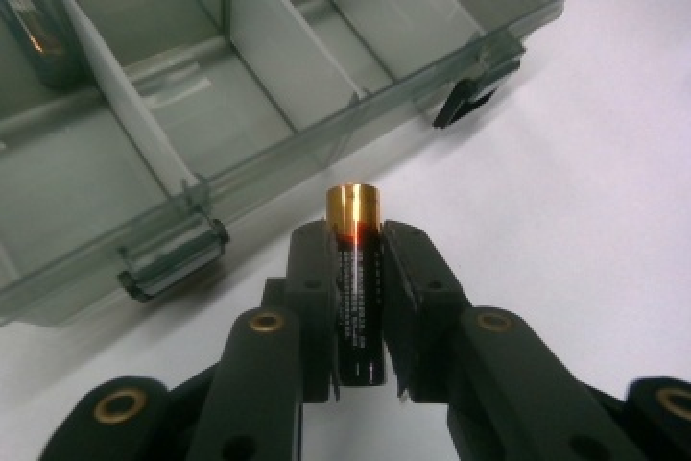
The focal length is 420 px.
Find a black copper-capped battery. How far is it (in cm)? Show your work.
Location: (352, 198)
Edge pixels: (352, 184), (360, 384)
Span in the image = sqrt((360 - 352)**2 + (384 - 184)**2) = 200 px
Real span ~ 4.5 cm
Distance from the camera = focal length * real span / span in the image = 420 * 4.5 / 200 = 9.4 cm
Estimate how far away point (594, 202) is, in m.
0.169
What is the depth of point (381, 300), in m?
0.093
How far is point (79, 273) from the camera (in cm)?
8.5
